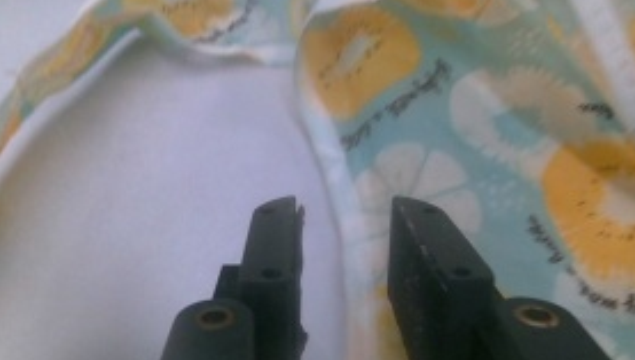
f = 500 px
How far are the white-edged strap at (335, 177) and pixel (83, 74) from each other, in centimetres? -> 11.4
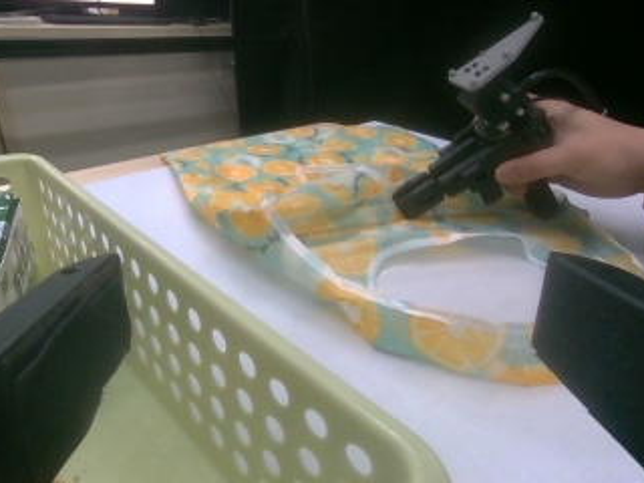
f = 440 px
How far are pixel (624, 162) and pixel (387, 423) from each other, in centimetres? -> 35.0
